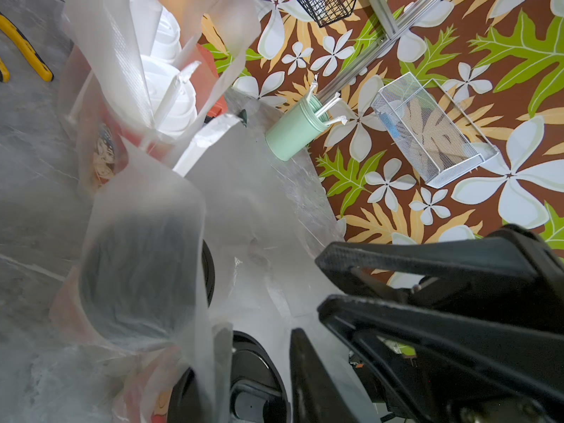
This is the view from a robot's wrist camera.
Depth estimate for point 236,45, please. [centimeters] 23.4 cm, roughly.
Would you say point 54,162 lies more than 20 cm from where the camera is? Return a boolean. true
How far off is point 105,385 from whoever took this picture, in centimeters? The camera is 23.4 cm from point 105,385.
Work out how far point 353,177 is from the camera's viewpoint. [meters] Around 0.853 m.
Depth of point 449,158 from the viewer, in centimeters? Somewhere near 68.3 cm.
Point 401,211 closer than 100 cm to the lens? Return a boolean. true
